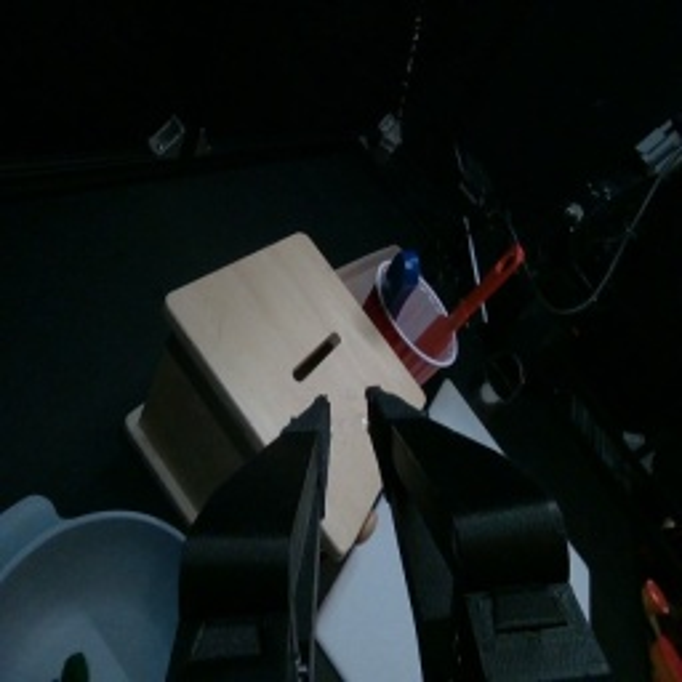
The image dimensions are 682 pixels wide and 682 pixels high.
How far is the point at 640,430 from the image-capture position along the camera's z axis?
83.8 centimetres

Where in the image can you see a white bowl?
(94, 574)

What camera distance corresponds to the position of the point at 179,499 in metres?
0.312

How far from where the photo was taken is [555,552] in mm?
60

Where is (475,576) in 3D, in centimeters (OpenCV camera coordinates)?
(1.9, 2.5, 6.0)

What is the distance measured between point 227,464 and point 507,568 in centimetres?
24.7

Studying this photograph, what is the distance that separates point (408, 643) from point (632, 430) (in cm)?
71.3

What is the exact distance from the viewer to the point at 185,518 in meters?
0.311

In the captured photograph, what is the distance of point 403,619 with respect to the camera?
382 millimetres

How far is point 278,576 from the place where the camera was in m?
0.060

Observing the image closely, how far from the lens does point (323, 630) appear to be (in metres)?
0.341

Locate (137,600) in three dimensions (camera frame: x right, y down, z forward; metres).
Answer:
(-0.128, 0.120, 0.258)

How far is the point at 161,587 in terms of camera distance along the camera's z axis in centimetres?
25.9
